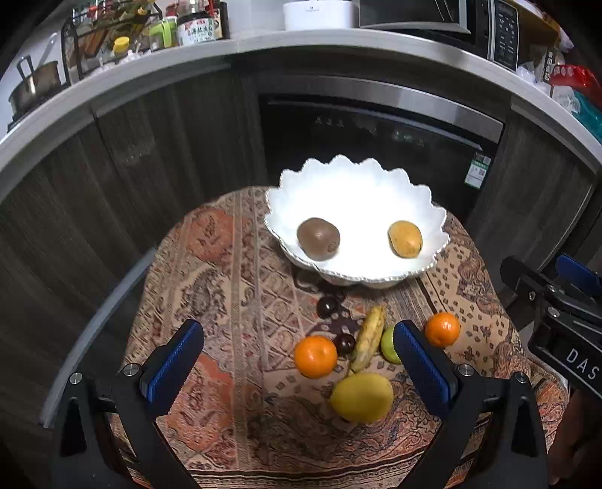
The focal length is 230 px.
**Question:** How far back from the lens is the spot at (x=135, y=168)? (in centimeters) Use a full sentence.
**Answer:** Relative to the camera, the spot at (x=135, y=168) sits at a depth of 34.0 cm.

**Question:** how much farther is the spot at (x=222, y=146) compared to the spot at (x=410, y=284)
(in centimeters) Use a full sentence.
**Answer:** Compared with the spot at (x=410, y=284), the spot at (x=222, y=146) is farther from the lens by 21.9 cm.

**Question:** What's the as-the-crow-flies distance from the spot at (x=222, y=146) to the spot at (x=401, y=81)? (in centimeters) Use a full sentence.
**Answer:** In the real scene, the spot at (x=222, y=146) and the spot at (x=401, y=81) are separated by 45.7 cm, point to point.

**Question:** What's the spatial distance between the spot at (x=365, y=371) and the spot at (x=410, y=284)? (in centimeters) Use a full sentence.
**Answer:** The vector from the spot at (x=365, y=371) to the spot at (x=410, y=284) has a length of 14.7 cm.

